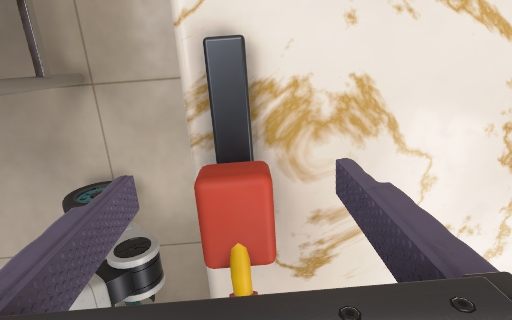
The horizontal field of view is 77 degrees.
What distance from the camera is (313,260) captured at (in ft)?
1.149

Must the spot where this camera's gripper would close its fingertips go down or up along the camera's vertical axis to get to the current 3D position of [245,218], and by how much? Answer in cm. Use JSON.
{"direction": "down", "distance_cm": 2.9}

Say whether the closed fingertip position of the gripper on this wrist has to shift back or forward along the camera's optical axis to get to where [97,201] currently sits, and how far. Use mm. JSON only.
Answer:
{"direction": "back", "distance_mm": 44}

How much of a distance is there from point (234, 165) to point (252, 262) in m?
0.079

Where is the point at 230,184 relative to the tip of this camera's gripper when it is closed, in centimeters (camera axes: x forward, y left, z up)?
(2.9, 0.6, -0.2)

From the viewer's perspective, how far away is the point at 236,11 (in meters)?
0.273

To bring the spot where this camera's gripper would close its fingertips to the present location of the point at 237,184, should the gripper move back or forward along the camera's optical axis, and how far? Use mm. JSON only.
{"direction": "forward", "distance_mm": 29}

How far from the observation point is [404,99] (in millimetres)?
301

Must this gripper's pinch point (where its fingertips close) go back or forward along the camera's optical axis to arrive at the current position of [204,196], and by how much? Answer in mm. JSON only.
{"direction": "forward", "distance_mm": 31}

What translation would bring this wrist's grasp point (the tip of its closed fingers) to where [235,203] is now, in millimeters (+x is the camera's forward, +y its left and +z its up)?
(33, 3, -17)

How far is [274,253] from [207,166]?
0.089 meters

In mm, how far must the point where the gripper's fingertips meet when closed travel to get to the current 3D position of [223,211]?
43

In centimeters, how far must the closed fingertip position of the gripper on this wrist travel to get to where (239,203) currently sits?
3.7

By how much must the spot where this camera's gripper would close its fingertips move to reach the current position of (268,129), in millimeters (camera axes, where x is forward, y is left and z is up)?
(98, -24, 45)

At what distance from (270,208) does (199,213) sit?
0.054 m

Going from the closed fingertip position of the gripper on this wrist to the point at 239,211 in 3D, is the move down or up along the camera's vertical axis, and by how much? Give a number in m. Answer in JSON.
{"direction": "down", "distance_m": 0.023}

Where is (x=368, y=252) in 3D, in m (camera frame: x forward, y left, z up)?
(0.350, -0.123, -0.101)

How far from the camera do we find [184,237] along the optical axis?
119.2 cm

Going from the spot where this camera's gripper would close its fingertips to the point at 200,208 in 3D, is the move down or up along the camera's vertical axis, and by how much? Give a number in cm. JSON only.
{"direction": "down", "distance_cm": 2.1}

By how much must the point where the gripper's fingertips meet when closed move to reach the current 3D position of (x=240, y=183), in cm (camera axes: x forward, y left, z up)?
(2.9, -0.1, -0.2)
